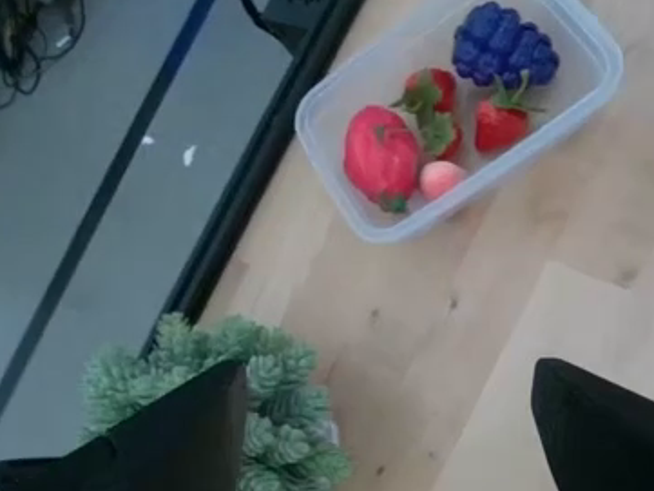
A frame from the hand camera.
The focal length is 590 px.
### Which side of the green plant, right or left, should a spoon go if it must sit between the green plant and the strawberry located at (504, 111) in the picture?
right

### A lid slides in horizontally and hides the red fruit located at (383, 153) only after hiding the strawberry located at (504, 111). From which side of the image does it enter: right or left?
right

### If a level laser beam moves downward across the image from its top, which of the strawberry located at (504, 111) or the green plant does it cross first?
the strawberry

